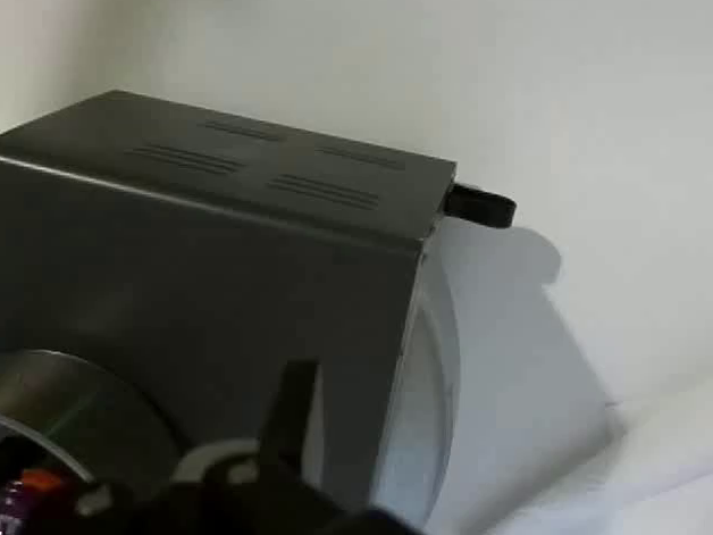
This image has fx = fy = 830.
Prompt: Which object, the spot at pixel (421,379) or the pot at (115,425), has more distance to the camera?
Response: Looks like the spot at pixel (421,379).

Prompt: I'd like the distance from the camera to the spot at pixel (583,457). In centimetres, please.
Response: Its depth is about 58.9 centimetres.

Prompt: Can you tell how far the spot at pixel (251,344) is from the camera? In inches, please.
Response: Depth: 14.9 inches.

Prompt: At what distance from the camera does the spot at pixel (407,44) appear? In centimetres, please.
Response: About 52.4 centimetres.

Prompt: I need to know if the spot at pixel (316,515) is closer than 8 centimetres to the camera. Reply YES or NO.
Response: NO

